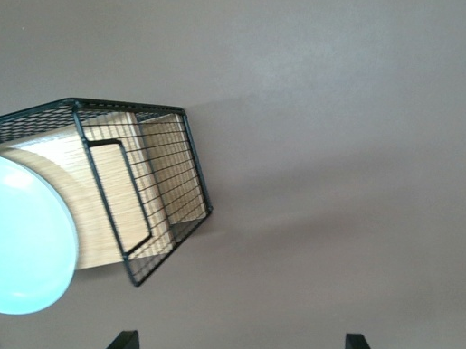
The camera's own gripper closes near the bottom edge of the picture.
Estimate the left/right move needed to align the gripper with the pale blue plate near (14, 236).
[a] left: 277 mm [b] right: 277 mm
[a]

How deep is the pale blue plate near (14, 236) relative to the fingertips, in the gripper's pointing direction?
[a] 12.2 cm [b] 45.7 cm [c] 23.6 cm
[c]

